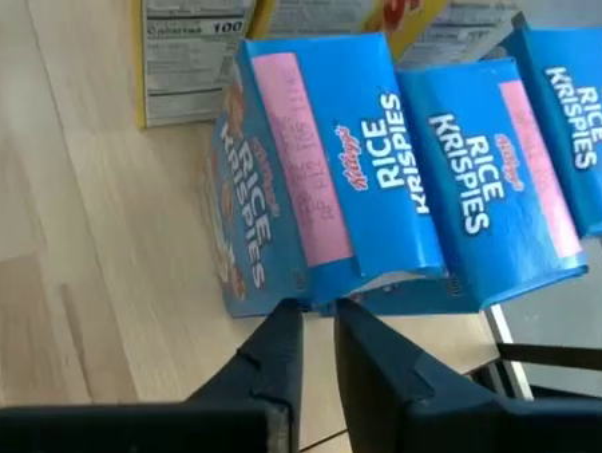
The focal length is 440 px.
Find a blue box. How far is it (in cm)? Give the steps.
Location: (509, 240)
Endpoints: (399, 72), (481, 307)
Size in the image = sqrt((481 - 399)^2 + (307 - 72)^2) = 249 px
Actual size: about 6.9 cm
Depth = focal length * actual size / size in the image = 440 * 6.9 / 249 = 12.2 cm
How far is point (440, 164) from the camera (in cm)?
11.9
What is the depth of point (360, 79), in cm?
11.6
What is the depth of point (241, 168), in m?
0.136
